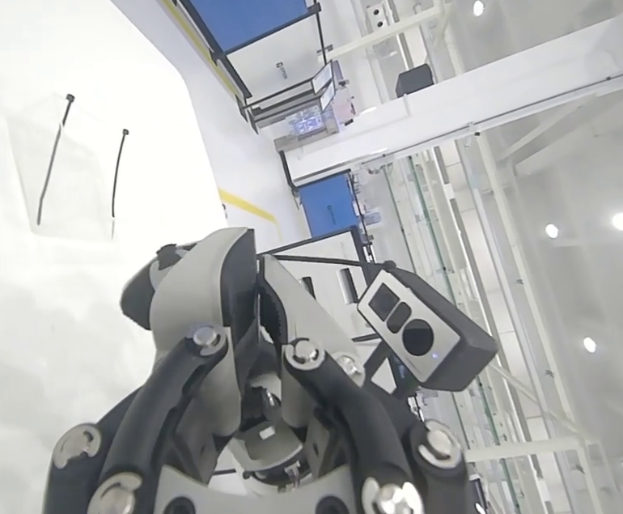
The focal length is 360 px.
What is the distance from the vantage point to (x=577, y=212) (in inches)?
143.06

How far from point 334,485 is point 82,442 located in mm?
50

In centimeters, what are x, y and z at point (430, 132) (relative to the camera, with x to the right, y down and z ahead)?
(93.1, -106.5, 319.7)

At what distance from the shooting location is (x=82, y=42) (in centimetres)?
33.0

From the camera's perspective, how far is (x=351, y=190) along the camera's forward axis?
4058mm

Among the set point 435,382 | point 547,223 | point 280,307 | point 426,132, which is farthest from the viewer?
point 547,223

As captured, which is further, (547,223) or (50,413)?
(547,223)

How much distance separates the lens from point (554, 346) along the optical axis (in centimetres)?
428.3

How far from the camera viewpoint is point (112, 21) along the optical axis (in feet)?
1.322

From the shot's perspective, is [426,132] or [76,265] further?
[426,132]

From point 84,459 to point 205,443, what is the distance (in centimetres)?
2.7

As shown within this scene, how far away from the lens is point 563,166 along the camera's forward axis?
359.3 cm

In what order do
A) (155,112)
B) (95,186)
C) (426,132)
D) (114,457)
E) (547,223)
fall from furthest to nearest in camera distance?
(547,223) → (426,132) → (155,112) → (95,186) → (114,457)

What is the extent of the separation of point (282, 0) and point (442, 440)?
9.883ft

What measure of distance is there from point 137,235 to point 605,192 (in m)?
3.870

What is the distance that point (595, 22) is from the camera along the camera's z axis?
111.33 inches

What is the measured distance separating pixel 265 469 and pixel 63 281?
0.194 meters

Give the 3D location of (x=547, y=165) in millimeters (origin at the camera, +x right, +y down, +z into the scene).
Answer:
(2084, -877, 3757)

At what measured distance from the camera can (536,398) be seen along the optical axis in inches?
173.40

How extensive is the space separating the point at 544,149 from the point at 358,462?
432.7cm

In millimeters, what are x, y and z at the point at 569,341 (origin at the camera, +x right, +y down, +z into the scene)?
(2416, 783, 4163)

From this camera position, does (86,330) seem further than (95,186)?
No

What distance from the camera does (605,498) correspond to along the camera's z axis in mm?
4222
